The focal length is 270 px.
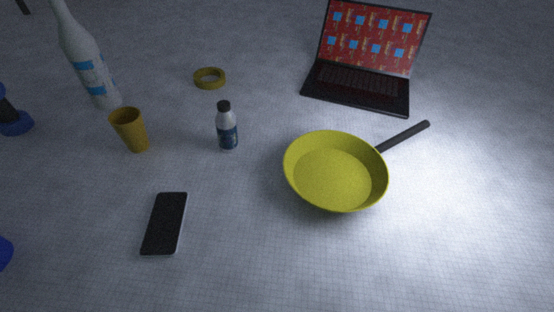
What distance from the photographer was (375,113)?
0.810m

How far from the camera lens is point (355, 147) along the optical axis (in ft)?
2.216

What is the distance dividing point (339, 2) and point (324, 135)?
53.7 cm

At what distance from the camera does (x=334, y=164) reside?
660 millimetres

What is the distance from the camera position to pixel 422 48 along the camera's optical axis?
1119 millimetres

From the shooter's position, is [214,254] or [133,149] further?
[133,149]

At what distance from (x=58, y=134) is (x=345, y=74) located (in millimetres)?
873

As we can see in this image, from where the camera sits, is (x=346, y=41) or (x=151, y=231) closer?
(x=151, y=231)

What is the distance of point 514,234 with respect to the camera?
55.5 cm

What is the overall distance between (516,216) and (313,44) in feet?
2.857

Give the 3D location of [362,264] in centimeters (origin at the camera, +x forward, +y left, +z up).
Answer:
(50.0, -16.0, -20.4)

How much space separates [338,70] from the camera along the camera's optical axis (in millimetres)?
948

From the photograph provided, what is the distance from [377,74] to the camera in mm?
940

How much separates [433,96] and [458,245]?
538mm

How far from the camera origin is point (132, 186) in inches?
23.54

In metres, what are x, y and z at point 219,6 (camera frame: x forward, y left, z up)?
(1.346, 0.292, 0.754)
